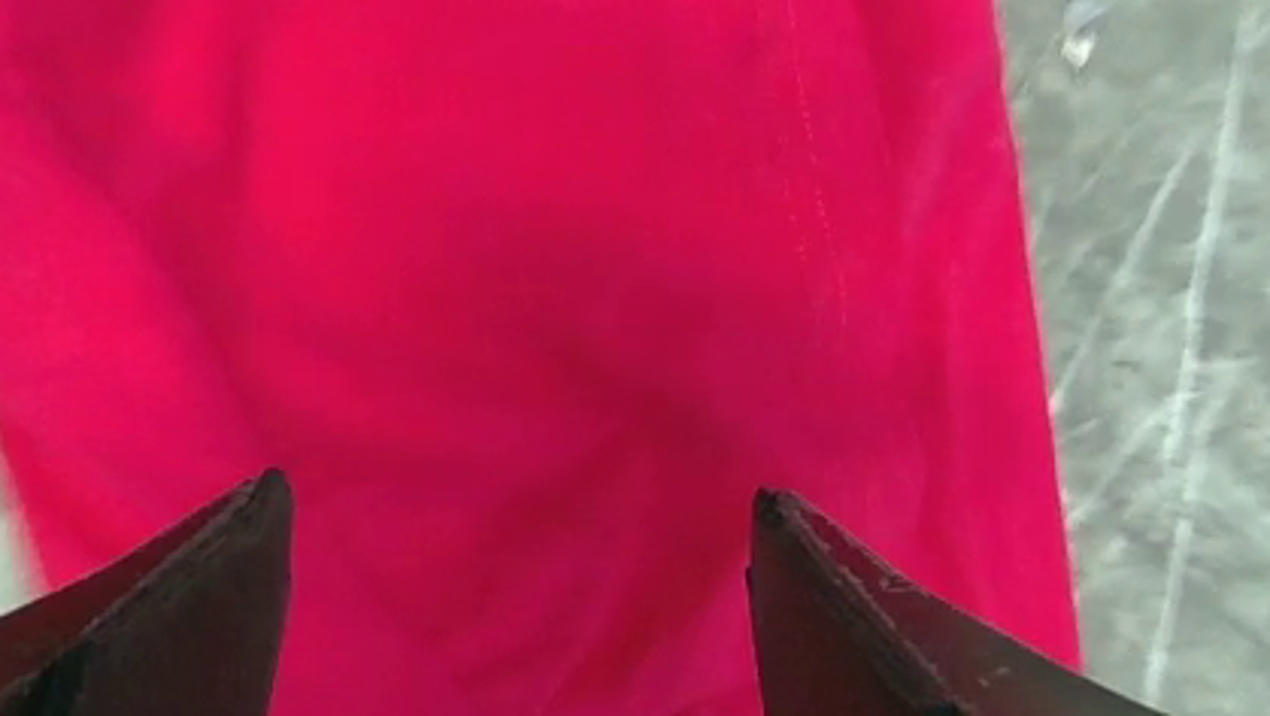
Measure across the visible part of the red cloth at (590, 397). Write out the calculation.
Actual size ≈ 22.9 cm
Edges: (4, 459), (1038, 350)
Size in pixels = √((1038 - 4)² + (459 - 350)²) = 1040 px
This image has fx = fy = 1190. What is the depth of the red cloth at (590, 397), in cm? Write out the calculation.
Depth = focal length · actual size / size in pixels = 1190 · 22.9 / 1040 = 26.2 cm
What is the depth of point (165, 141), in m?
0.231
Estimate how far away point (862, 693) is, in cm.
9.4
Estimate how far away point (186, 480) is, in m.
0.236
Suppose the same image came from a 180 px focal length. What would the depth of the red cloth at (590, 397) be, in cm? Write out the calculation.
Depth = focal length · actual size / size in pixels = 180 · 22.9 / 1040 = 4.0 cm
